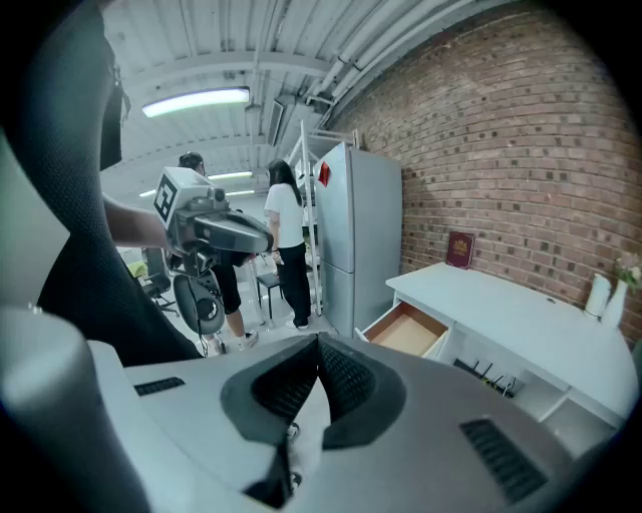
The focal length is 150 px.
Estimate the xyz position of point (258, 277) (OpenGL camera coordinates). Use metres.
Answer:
(-0.755, -0.214, -1.783)

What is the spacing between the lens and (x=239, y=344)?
111.6cm

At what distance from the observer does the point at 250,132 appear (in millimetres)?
2280

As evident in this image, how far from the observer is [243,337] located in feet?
3.732

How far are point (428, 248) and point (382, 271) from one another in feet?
1.321

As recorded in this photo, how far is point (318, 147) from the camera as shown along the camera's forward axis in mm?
1439

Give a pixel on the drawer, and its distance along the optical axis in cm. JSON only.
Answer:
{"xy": [406, 330], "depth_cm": 68.5}

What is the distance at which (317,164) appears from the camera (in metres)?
1.156

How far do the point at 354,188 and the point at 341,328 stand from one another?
1131 millimetres

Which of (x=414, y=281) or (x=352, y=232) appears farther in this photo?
(x=352, y=232)

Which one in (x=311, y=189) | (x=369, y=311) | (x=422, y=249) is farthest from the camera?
(x=311, y=189)

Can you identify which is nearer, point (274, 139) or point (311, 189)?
point (311, 189)

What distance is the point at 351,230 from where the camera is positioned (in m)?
0.954

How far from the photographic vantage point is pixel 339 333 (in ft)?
4.364

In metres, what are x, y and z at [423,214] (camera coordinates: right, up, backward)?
(0.799, 0.344, -1.001)

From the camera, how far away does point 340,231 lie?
40.58 inches

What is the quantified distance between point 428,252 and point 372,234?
1.577 feet

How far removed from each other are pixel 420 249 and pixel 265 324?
5.480ft
